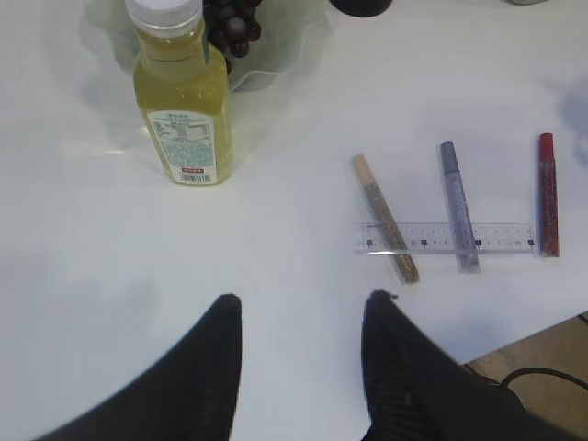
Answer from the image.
The surface at <565, 130> and the surface at <214, 370> sit about 50.5 centimetres from each other.
The surface at <472, 29> and the surface at <60, 153> sit about 45.5 centimetres from each other.
The surface at <540, 236> and the surface at <64, 304> sit about 42.5 centimetres from each other.
Along the camera's viewing axis, the surface at <214, 370> is 8.7 centimetres out.
The surface at <64, 304> sits 36.8 centimetres from the camera.
Between the surface at <472, 29> and the surface at <60, 153>, the one closer to the camera is the surface at <60, 153>.
Measured from the camera, the farther of the surface at <540, 236> and the surface at <316, 367> is the surface at <540, 236>.
